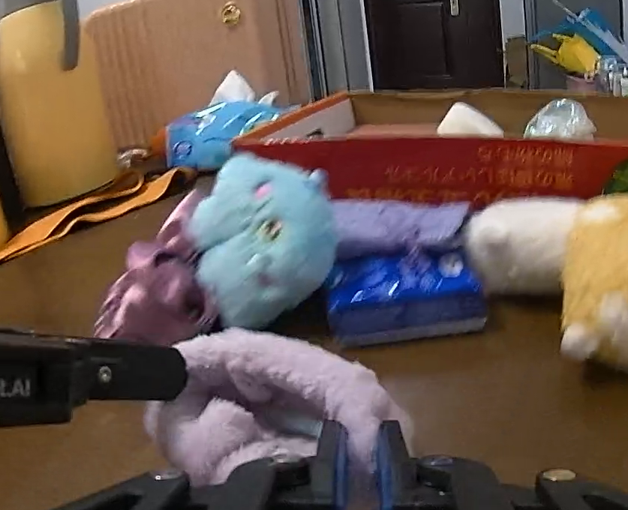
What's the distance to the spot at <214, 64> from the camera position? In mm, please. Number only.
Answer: 693
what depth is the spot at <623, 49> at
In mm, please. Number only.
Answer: 2016
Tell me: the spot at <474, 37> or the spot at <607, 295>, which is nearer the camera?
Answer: spot at <607, 295>
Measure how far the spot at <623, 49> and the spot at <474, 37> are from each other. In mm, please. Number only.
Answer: 2640
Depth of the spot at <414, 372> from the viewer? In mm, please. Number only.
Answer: 246
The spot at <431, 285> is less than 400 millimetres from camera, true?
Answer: yes
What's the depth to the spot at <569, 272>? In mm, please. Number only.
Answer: 234
